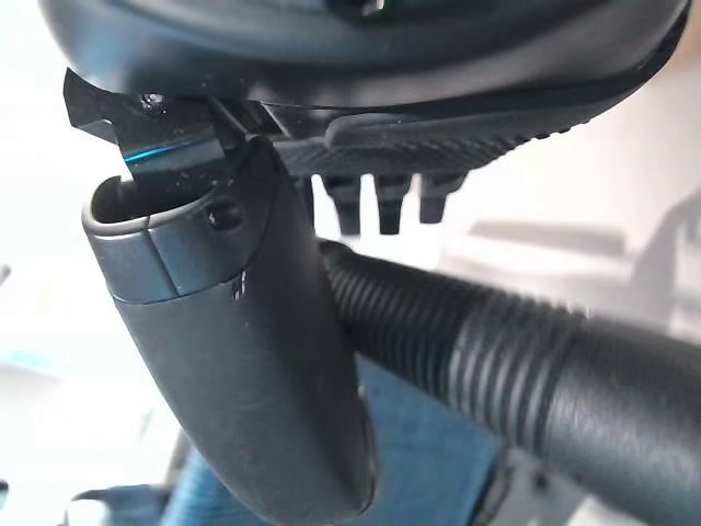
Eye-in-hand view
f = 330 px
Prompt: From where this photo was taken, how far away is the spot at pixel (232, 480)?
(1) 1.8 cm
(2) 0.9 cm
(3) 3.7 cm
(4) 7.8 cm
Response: (4)

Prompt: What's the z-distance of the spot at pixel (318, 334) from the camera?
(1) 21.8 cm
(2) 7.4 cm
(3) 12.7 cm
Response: (2)

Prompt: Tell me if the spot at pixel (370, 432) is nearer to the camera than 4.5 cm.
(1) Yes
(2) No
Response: (2)

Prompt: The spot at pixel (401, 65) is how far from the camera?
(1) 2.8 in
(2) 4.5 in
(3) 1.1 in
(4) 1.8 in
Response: (4)

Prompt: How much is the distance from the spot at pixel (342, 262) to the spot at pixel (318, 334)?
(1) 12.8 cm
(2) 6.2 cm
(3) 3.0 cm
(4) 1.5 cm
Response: (3)

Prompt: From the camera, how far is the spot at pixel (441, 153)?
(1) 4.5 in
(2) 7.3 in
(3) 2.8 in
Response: (3)

